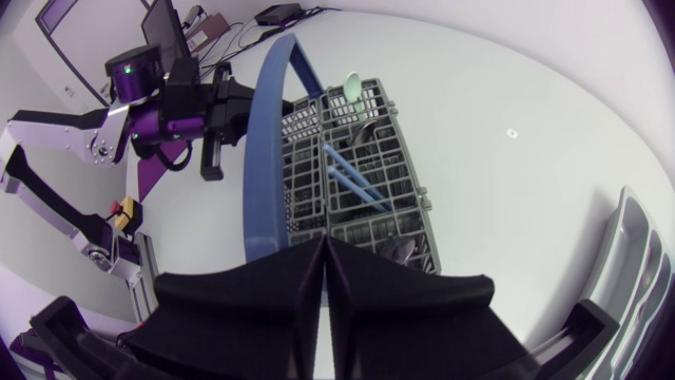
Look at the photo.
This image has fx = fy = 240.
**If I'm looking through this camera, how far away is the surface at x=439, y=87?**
37.5 cm

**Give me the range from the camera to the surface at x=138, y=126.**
21.1 cm

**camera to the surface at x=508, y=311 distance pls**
17.7 cm

